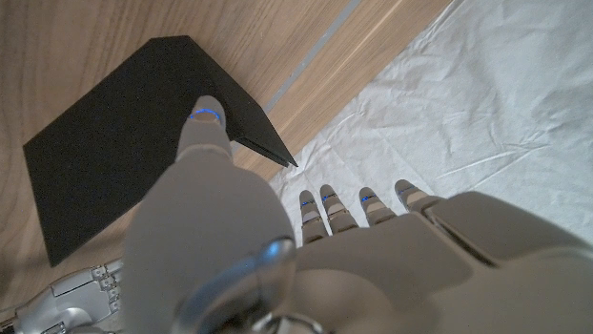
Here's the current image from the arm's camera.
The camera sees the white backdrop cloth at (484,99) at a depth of 17.8 in.
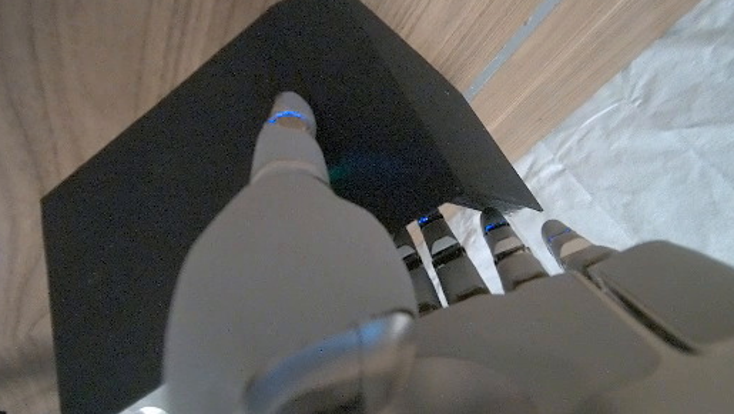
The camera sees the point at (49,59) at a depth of 5.8 in.
